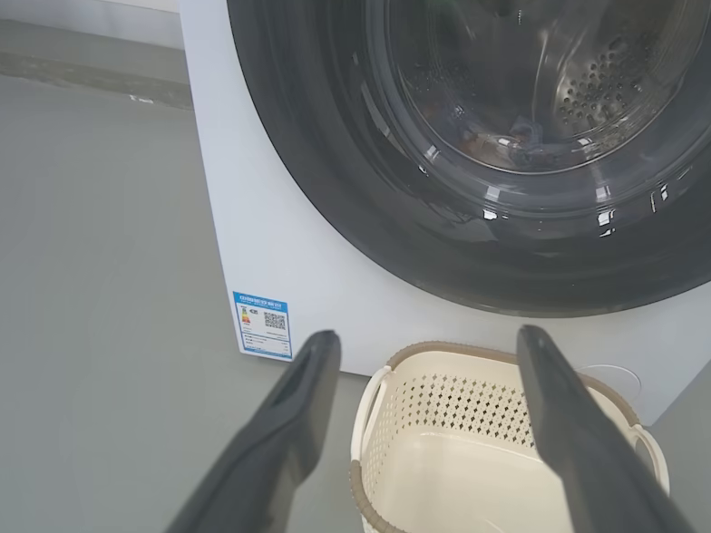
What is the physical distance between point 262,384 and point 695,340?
529 mm

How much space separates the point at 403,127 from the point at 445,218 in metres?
0.087

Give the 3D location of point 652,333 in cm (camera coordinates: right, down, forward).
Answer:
(32.9, 7.6, 44.3)

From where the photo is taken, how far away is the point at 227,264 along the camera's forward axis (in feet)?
1.724

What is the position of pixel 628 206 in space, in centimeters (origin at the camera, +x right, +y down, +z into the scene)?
(23.5, -5.2, 34.7)

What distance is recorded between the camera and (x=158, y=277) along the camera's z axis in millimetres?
763

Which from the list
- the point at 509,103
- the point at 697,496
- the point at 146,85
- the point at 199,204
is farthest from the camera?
the point at 146,85

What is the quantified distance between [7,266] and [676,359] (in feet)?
3.104

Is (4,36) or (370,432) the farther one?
(4,36)

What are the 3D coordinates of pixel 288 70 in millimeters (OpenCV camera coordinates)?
(-48, -145, 340)

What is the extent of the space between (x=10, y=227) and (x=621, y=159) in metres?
0.922

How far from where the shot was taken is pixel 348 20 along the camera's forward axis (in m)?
0.335

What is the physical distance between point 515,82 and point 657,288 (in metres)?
0.217

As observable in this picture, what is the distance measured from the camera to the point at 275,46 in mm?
330

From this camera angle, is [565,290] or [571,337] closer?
[565,290]

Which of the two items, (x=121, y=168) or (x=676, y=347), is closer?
(x=676, y=347)

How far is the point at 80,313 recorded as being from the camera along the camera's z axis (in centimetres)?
69.9

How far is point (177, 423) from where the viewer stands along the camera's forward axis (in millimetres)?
563

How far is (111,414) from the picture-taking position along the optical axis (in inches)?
22.59

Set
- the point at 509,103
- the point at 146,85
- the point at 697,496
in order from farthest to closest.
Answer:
the point at 146,85
the point at 697,496
the point at 509,103

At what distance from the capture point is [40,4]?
4.057ft

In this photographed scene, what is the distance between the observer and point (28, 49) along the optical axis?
1180mm

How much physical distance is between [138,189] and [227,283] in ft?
1.614
